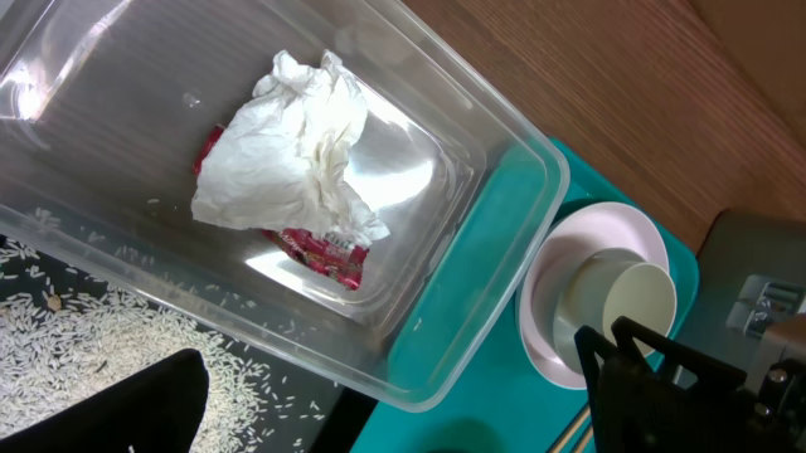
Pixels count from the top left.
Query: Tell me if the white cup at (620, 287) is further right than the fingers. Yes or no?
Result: Yes
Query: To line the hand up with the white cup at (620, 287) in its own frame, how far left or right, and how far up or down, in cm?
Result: 16.3 to the right, then 10.3 down
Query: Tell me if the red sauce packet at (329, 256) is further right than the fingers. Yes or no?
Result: No
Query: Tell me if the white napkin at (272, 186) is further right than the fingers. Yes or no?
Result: No
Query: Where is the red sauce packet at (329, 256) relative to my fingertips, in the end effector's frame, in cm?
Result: 5.0 to the left, then 6.7 down, then 17.0 forward
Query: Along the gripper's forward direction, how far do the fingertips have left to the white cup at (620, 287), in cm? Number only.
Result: 18.6
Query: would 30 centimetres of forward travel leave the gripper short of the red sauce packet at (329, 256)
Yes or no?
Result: No
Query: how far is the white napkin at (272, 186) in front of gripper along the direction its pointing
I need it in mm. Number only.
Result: 169
